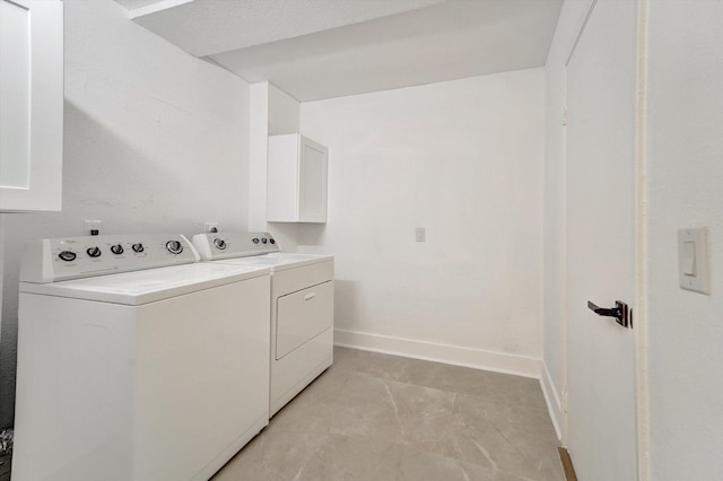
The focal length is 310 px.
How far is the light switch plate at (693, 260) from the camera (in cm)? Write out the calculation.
Edge pixels: (693, 227), (696, 292)
True span ≈ 11.5 cm
Span in the image = √((696 - 693)² + (292 - 227)²) = 65 px
Depth = focal length × true span / span in the image = 310 × 11.5 / 65 = 54.8 cm
